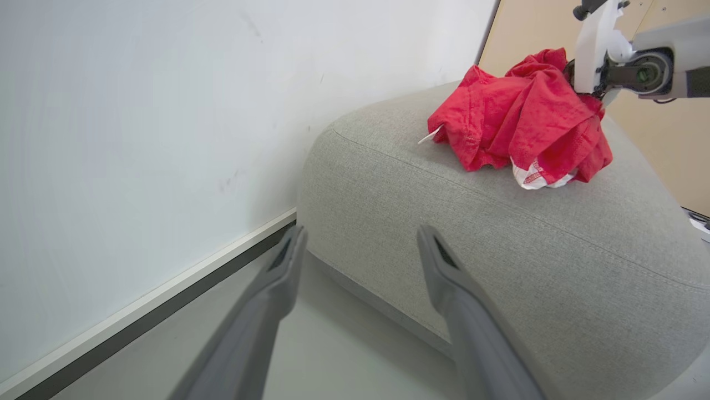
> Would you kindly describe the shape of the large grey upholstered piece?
It is a bulky, cushion-like block with rounded corners.
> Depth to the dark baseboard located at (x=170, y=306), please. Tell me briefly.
Maybe 18.0in.
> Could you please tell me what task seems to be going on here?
Handling a piece of red fabric
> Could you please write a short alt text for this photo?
A robot arm holds crumpled red fabric over a grey upholstered seat beside a white wall.
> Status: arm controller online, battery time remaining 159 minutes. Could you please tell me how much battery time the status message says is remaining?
159 minutes
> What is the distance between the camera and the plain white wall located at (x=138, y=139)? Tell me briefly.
It's 12.8in away.
